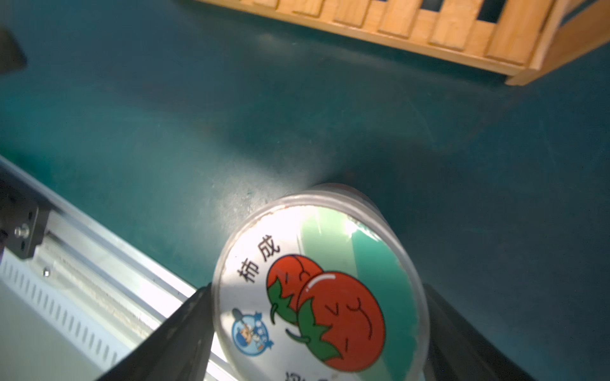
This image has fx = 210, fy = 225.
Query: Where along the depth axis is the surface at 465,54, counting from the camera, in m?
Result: 0.131 m
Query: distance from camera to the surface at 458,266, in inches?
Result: 5.8 in
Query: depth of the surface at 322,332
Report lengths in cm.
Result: 8.1 cm
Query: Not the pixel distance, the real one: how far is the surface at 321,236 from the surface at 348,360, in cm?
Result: 4.5 cm
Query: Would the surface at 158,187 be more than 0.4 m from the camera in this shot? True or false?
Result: false
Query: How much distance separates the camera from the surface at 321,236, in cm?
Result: 8.0 cm
